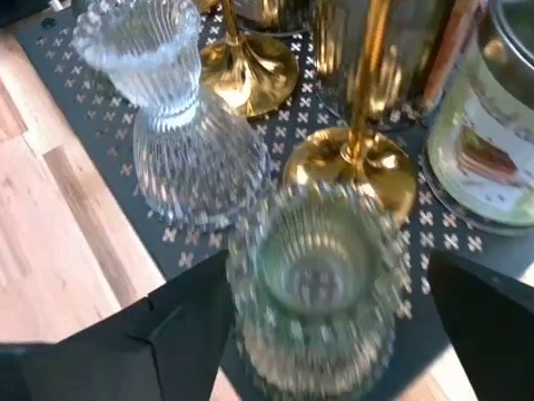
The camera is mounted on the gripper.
### Along the hand's own axes, what displacement gets it to the slim brass stick at <355, 156> (mm)? Roughly is fine. Just the number. Use signs: + is left and down and forward.
-12, -17, 66

### wrist view, how much up or down to line the jaws with the printed tin at <522, 123> (mm)? Roughly is fine. Just the number. Count down as positive.
-39

### Which side of the fingers is the printed tin at <522, 123> on, and how far over (mm)? Roughly is fine. Just the number. Count left as positive.
-60

### In the direction the fingers point, how far is the printed tin at <522, 123> ahead of the jaws (mm)? Roughly is fine. Just the number.
23

